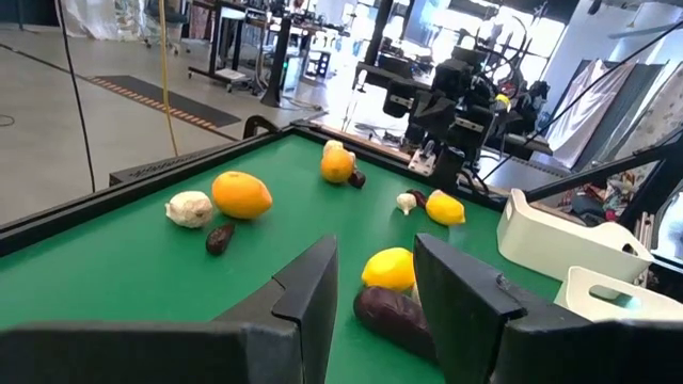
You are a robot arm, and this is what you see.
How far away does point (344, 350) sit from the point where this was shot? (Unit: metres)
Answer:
It's 0.31 meters away.
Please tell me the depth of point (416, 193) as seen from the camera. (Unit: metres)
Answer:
It's roughly 0.64 meters from the lens.
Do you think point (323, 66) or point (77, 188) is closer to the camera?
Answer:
Point (77, 188) is closer to the camera.
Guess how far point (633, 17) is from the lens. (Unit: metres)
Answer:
I'd say 3.94 meters.
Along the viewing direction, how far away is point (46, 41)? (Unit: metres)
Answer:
Approximately 3.96 meters.
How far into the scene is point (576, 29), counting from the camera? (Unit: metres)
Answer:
Maybe 4.17 meters.
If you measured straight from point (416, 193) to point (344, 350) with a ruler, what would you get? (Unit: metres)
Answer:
Somewhere around 0.38 meters.
